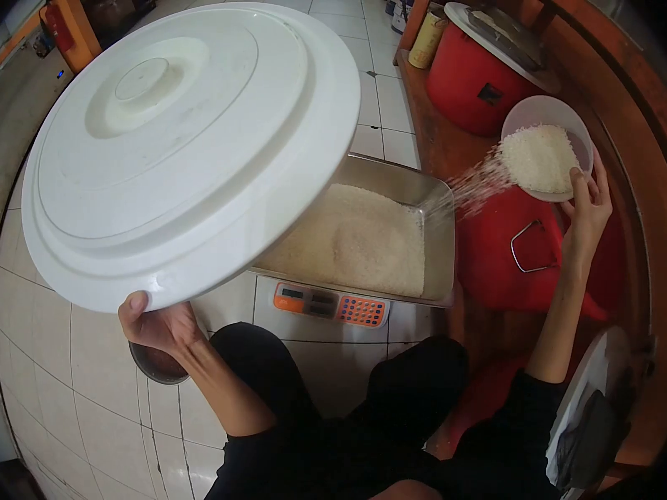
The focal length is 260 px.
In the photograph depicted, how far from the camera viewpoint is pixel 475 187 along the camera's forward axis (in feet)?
0.96

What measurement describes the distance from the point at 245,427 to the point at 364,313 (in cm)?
46.4

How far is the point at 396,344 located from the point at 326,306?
258 millimetres

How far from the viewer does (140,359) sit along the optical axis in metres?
0.52

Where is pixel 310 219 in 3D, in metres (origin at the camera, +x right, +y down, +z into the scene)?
(-0.053, -0.071, 0.589)

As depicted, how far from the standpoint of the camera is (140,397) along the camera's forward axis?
0.55 m

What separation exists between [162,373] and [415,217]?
846mm

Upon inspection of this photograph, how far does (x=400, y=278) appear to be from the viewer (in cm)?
62.5

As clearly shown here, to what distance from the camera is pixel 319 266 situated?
55.4 centimetres

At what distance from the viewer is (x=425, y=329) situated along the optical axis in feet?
2.47

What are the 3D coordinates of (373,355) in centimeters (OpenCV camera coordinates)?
(12.0, 31.4, 71.3)

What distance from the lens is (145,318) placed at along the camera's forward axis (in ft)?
0.60

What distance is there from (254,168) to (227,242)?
0.205 ft

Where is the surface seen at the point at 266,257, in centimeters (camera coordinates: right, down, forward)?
(-15.2, 1.8, 57.4)

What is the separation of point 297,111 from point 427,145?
775 millimetres

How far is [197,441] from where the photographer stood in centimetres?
54.7

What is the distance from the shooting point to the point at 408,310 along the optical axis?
0.77 meters
